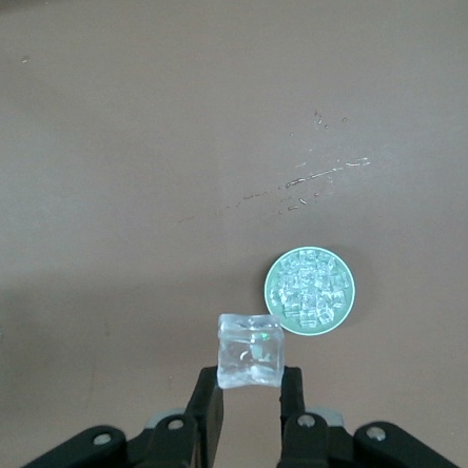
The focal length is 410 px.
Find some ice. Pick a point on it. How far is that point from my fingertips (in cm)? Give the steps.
Where the fingertips would meet: pixel (250, 389), depth ~ 16.4 cm
Ice: pixel (250, 338), depth ~ 17.2 cm
Ahead = object depth - fingertip depth = 17.2 - 16.4 = 0.8 cm
Right of the fingertips ~ -0.1 cm
Down from the fingertips ~ -1.8 cm
Total distance = sqrt(ahead**2 + right**2 + down**2) = sqrt(0.8**2 + (-0.1)**2 + (-1.8)**2) = 2.0 cm
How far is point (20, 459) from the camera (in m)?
0.700
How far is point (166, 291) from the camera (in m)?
0.665
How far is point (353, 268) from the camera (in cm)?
65.2
